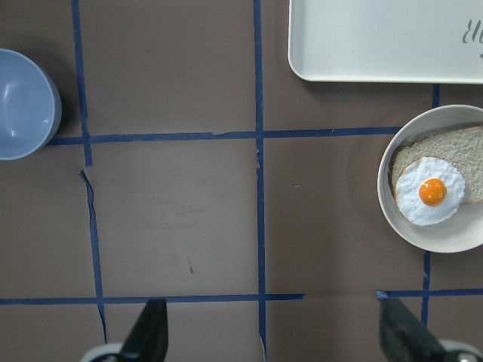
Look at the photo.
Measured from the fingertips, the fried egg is 38.0 cm away.
